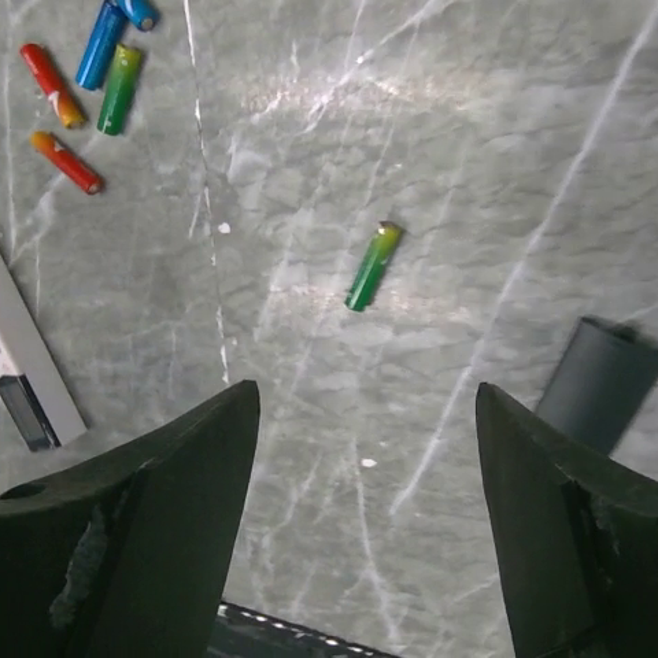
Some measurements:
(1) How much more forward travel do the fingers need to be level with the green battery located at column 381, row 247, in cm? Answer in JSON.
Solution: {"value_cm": 9.8}
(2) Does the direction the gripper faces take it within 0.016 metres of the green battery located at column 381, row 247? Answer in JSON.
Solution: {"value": false}
